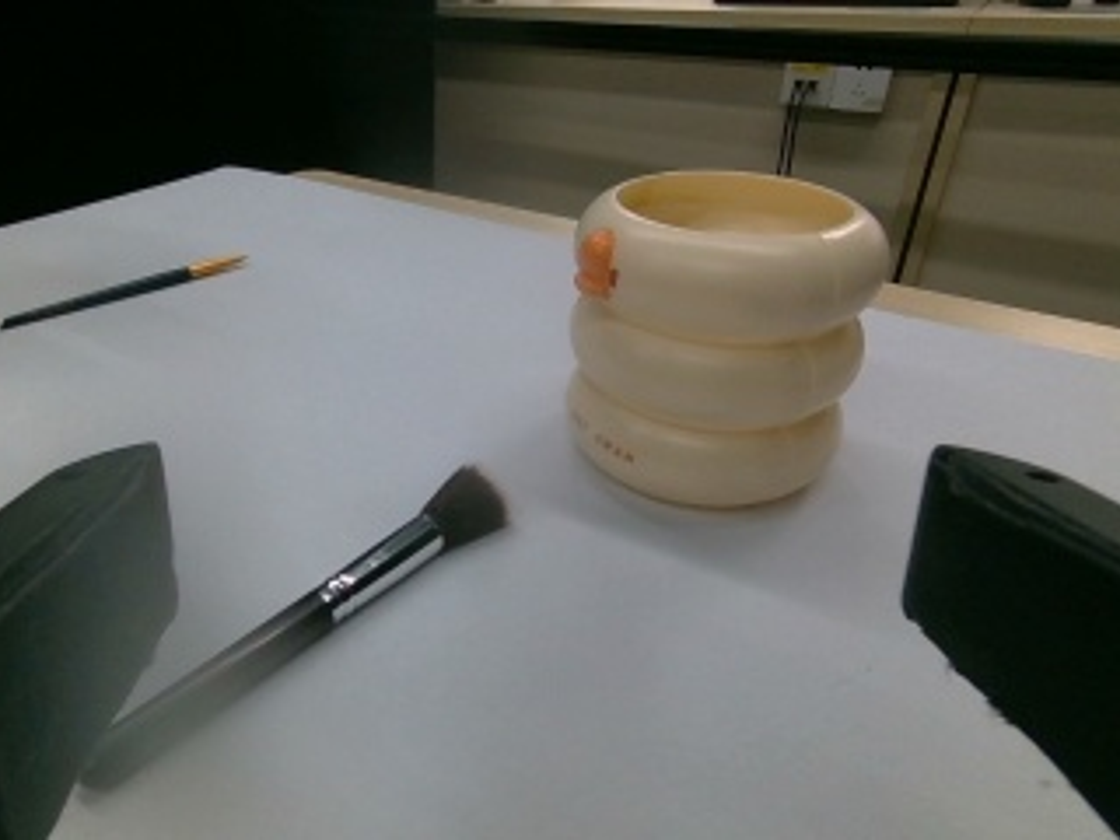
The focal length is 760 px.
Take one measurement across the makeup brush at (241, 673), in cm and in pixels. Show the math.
Physical span ≈ 14.2 cm
Opposite edges: (89, 786), (492, 489)
Span in pixels = √((492 − 89)² + (786 − 489)²) = 501 px
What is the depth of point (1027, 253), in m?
1.282
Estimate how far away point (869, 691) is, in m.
0.204
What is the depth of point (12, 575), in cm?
6.1
